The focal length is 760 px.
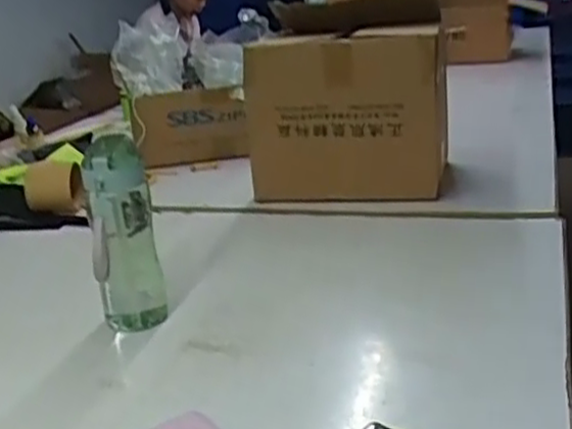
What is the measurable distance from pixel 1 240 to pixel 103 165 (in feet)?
1.47

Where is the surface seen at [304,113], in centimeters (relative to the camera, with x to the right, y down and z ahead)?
(2.7, -14.2, 107.9)

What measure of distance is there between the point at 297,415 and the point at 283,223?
0.48m

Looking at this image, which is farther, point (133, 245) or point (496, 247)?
point (496, 247)

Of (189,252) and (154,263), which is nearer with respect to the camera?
(154,263)

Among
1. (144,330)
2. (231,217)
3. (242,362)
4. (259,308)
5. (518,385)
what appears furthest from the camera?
(518,385)

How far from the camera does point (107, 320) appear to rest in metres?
0.84

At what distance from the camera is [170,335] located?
826 mm

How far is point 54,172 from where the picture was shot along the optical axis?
3.860ft

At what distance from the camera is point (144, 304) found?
2.814ft

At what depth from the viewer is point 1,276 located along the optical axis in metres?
0.96

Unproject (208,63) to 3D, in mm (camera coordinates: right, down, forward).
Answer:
(-146, -285, 1441)

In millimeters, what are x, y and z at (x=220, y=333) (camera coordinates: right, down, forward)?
(-71, 128, 818)

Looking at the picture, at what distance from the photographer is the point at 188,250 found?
4.061 ft

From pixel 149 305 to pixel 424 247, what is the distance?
422 mm

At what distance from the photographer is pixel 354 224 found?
1.13m

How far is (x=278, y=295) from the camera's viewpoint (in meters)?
1.09

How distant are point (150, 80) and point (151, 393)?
0.80 m

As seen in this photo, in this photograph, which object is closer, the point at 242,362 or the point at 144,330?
the point at 242,362

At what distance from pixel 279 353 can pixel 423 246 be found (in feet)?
1.35

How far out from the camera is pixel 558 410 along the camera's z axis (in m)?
1.35

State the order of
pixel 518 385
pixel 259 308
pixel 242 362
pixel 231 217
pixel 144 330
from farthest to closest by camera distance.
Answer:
1. pixel 518 385
2. pixel 231 217
3. pixel 259 308
4. pixel 144 330
5. pixel 242 362

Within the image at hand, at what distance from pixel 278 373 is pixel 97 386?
182mm
